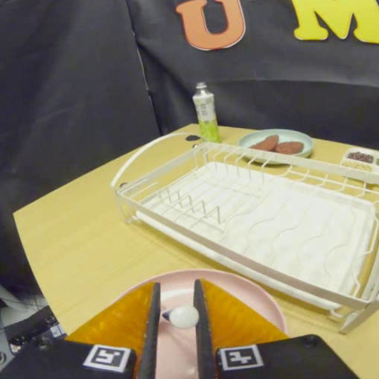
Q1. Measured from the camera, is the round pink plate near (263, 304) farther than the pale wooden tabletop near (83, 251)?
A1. nope

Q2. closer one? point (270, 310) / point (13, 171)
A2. point (270, 310)

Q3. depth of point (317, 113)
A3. 0.638 meters

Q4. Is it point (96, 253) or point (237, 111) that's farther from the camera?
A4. point (237, 111)

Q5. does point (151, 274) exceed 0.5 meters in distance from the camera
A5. nope

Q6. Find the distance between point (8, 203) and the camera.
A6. 0.746 meters

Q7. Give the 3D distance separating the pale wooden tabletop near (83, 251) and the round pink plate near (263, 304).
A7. 0.275 meters

